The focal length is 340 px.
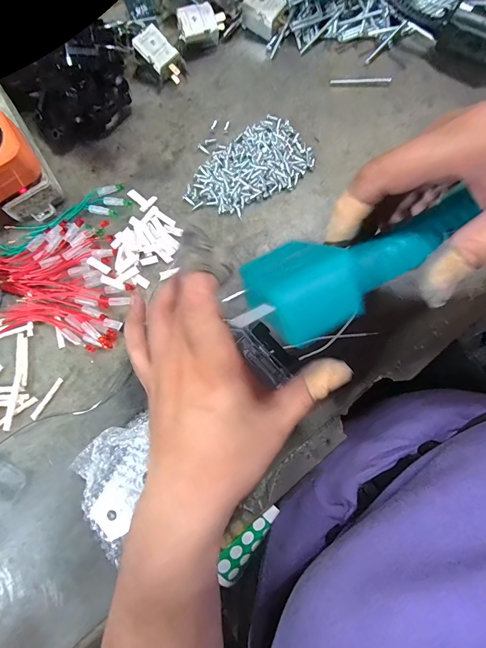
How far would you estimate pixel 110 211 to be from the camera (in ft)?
1.060

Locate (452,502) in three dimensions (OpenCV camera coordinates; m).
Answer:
(0.114, 0.098, 0.184)

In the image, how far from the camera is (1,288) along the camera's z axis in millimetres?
308

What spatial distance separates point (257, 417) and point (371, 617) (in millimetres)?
110

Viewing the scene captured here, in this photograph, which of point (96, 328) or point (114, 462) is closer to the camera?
point (114, 462)

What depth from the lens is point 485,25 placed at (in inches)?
12.59

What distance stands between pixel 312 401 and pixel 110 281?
209mm

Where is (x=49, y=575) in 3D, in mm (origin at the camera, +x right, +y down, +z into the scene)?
(-150, 194, 260)

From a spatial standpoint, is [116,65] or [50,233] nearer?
[50,233]

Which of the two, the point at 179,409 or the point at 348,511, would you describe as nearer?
the point at 179,409

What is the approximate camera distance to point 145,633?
0.583ft

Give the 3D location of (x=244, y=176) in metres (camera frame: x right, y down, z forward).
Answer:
(0.002, -0.141, 0.323)

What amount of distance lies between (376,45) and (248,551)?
0.513m

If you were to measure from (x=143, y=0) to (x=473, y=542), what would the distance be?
21.31 inches

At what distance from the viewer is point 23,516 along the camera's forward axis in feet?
0.880

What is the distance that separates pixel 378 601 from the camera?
0.170m

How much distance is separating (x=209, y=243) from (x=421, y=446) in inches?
10.03

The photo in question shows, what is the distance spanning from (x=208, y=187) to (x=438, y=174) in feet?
0.736

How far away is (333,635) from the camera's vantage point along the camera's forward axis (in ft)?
0.559

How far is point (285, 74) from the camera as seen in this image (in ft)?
1.182

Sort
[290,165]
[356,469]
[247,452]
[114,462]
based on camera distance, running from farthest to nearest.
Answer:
[290,165] → [356,469] → [114,462] → [247,452]

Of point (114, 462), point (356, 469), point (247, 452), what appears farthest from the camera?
point (356, 469)

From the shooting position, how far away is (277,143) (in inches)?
12.86
